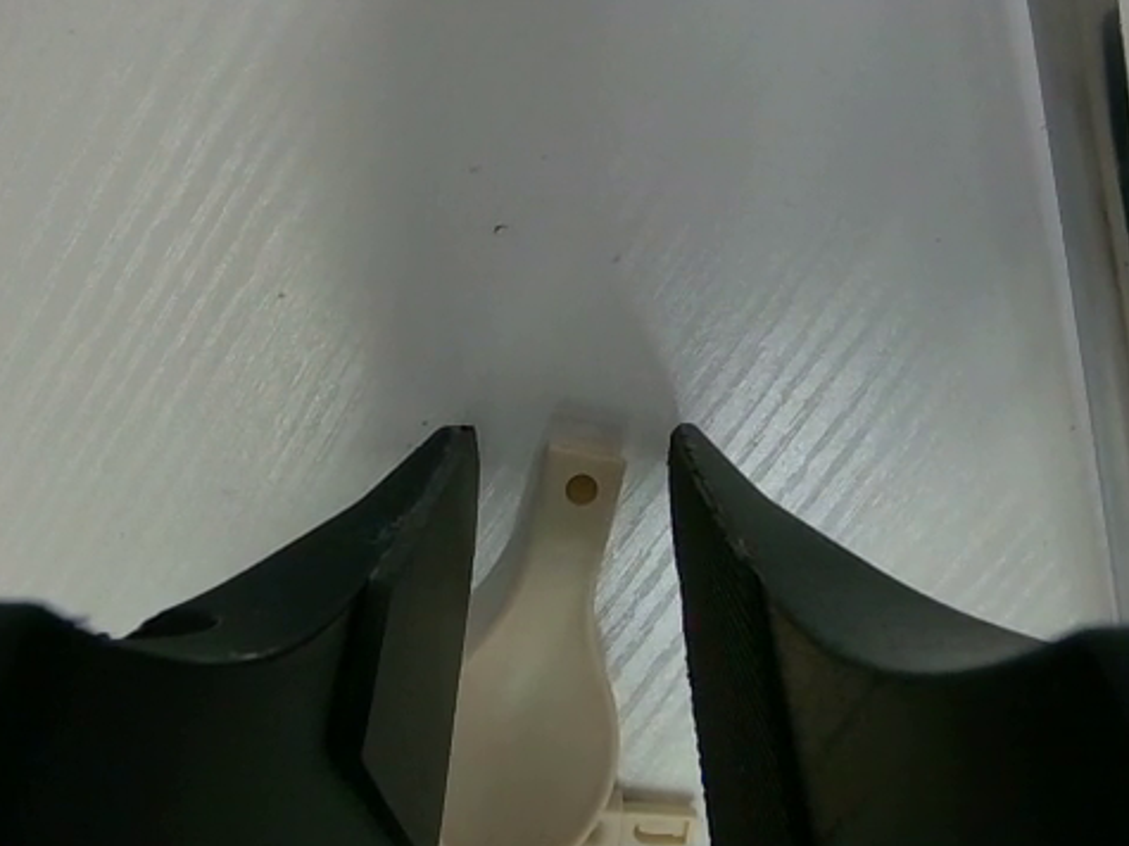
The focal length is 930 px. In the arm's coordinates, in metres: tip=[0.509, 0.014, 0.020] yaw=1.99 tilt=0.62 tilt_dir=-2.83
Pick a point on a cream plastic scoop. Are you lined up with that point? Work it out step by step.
Cream plastic scoop: pixel (535, 802)
Where the gripper would land if lowered vertically: (567, 448)
Error right in the image ≈ -0.006 m
Error up in the image ≈ -0.068 m
Image right, in the arm's axes = (cos(yaw), sin(yaw)) = (cos(1.99), sin(1.99)) = (-0.407, 0.913)
Image up, in the arm's axes = (-sin(yaw), cos(yaw)) = (-0.913, -0.407)
Move = error right * image right + error up * image up = -0.006 * (-0.407, 0.913) + (-0.068) * (-0.913, -0.407) = (0.065, 0.022) m
New position = tip + move = (0.509, 0.014) + (0.065, 0.022) = (0.574, 0.036) m
Distance to move = sqrt(0.065^2 + 0.022^2) = 0.069 m
Lined up (within 0.02 m)? 0.069 >= 0.02, so no
